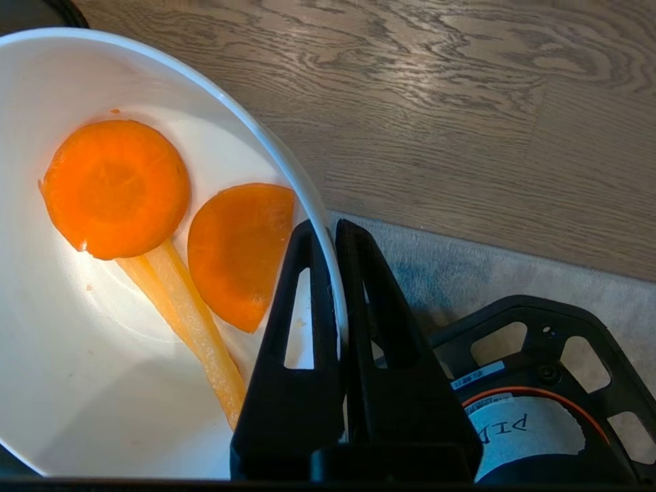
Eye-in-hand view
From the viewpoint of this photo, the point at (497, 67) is 68.1 cm away.
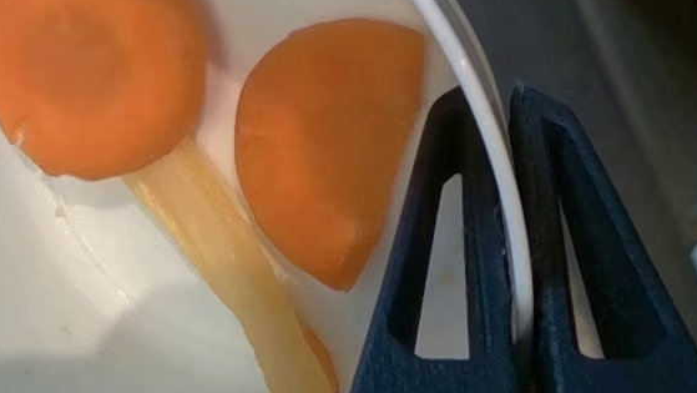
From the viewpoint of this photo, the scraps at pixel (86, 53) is 12.9 cm away.
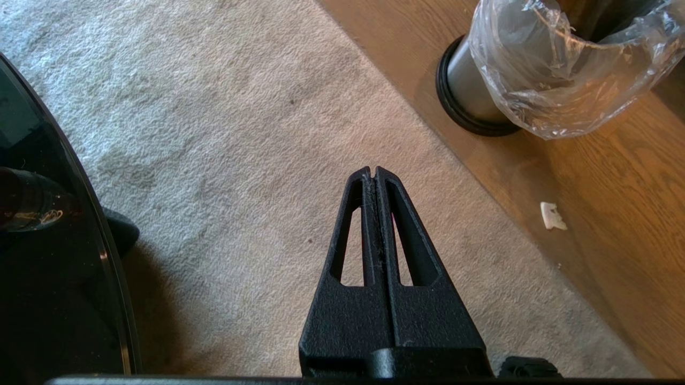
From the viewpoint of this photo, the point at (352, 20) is 75.3 cm away.
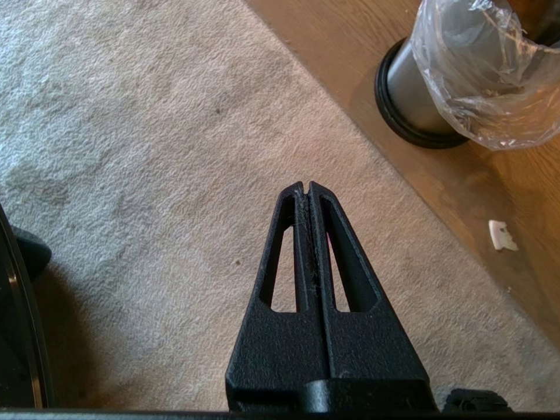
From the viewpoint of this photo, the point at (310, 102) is 73.6 cm away.
